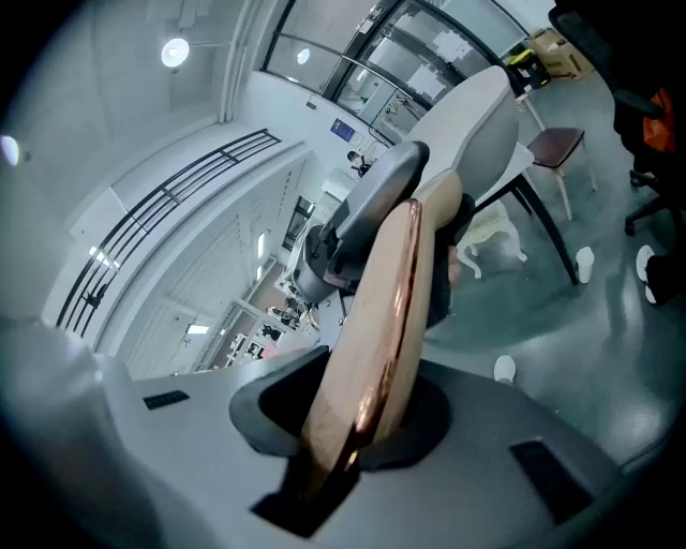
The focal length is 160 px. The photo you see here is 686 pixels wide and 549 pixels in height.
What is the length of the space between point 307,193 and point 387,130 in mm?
2376

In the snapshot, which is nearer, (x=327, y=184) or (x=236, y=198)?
(x=236, y=198)

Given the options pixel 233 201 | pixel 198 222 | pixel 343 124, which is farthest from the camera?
pixel 343 124

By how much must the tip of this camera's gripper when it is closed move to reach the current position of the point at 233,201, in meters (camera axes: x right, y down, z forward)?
(-1.517, -0.973, 1.749)

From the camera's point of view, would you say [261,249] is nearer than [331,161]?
No

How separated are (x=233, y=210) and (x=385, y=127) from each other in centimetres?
280.3

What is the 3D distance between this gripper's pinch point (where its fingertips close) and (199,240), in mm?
2391

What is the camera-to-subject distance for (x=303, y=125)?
2.50 m

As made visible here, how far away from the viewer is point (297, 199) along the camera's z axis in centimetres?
404.1

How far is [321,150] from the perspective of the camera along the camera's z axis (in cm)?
285.6

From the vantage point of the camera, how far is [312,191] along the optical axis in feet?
12.29

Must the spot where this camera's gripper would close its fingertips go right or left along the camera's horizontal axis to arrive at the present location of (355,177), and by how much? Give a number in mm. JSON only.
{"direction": "right", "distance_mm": 216}

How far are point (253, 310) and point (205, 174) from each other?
88.83 inches

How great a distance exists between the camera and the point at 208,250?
2.15m

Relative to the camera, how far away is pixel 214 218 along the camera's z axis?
5.496 ft

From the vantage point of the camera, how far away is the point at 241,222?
2616 mm

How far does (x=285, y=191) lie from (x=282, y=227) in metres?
1.04

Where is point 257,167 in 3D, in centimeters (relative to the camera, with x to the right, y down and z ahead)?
(-141.7, -163.5, 219.4)

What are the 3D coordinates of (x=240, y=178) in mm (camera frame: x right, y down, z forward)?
(-1566, -1350, 1998)

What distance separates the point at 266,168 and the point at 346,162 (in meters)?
1.56

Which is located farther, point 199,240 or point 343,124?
point 343,124

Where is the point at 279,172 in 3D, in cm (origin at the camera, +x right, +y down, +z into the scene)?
(-113.6, -166.2, 243.9)

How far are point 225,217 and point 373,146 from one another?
2700 mm

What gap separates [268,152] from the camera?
2321mm

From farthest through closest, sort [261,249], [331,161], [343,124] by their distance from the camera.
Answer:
1. [261,249]
2. [331,161]
3. [343,124]

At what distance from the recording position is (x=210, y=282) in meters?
2.65
